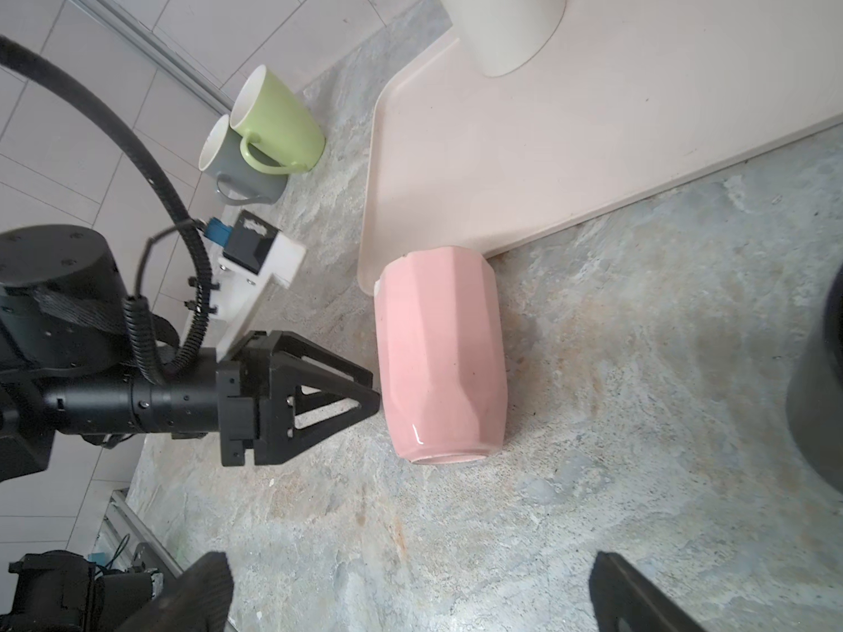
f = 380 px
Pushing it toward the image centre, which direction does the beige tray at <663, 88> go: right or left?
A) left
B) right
A
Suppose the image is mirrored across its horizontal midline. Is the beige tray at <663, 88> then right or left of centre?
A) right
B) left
A
